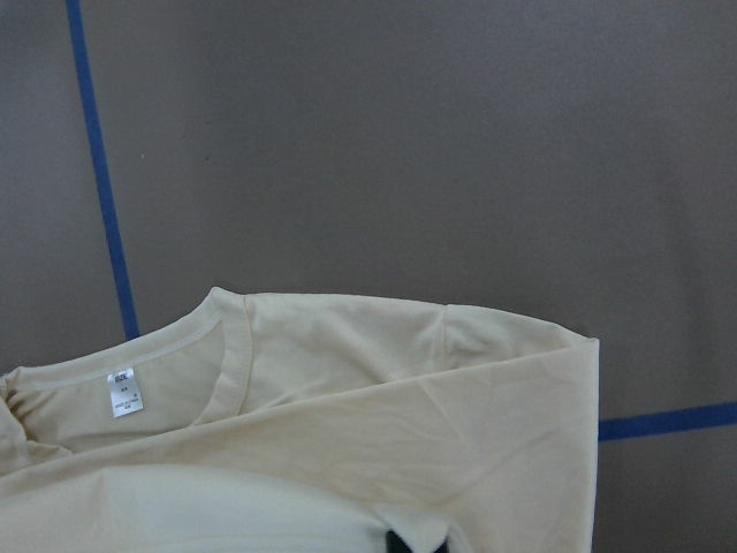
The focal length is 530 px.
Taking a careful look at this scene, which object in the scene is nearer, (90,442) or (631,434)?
(631,434)

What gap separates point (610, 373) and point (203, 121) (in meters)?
0.261

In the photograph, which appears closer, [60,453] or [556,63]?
[556,63]

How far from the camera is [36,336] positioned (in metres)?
0.344

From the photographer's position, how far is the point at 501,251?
0.269m

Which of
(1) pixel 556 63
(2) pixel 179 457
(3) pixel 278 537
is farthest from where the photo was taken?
(2) pixel 179 457

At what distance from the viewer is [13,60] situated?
35.2 cm

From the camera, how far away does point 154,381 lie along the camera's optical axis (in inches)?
12.53

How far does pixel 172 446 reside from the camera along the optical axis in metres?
0.309

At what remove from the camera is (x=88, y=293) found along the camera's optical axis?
33.4cm

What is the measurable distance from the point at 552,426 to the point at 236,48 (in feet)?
0.877

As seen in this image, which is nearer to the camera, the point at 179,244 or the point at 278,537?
the point at 278,537

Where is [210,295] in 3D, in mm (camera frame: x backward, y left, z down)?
(-309, 93, 12)

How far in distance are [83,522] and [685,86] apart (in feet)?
1.219

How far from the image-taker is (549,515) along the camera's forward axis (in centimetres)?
26.1

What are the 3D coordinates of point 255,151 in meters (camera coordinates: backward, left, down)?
(-0.305, 0.066, -0.071)

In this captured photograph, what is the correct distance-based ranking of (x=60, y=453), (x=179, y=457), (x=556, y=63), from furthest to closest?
(x=60, y=453)
(x=179, y=457)
(x=556, y=63)

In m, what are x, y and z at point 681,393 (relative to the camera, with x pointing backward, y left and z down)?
(-0.247, -0.145, 0.055)

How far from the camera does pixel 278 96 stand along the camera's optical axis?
0.991ft

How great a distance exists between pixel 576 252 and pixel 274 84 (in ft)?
0.616

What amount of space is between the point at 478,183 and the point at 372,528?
0.172 metres

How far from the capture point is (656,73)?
0.824 ft

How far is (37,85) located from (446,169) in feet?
0.902
